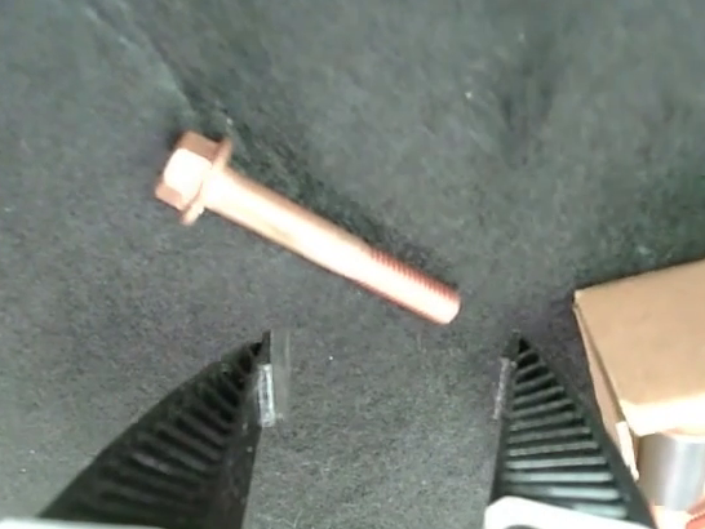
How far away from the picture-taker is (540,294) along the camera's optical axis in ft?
0.43

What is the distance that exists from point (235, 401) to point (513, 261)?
2.56 inches

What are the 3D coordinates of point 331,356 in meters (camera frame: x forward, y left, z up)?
(0.145, 0.005, -0.023)

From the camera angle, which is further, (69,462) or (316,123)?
(69,462)

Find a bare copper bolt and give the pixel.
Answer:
(306, 234)

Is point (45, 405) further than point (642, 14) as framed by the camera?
Yes

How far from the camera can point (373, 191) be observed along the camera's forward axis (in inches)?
4.80

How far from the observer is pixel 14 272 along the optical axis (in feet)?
0.48

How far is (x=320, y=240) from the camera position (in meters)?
0.13

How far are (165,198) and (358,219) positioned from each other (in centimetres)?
4.2

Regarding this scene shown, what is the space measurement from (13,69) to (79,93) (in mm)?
14

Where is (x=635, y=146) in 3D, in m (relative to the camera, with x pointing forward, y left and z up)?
(0.113, -0.053, 0.022)

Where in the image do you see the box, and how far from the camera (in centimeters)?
[666, 345], 12.6 centimeters

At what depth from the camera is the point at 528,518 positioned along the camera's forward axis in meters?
0.08

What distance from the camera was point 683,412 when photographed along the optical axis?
122 mm

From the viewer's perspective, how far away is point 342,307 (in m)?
0.14

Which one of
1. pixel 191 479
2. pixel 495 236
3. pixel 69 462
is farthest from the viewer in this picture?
pixel 69 462

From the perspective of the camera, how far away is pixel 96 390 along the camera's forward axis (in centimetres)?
16.4
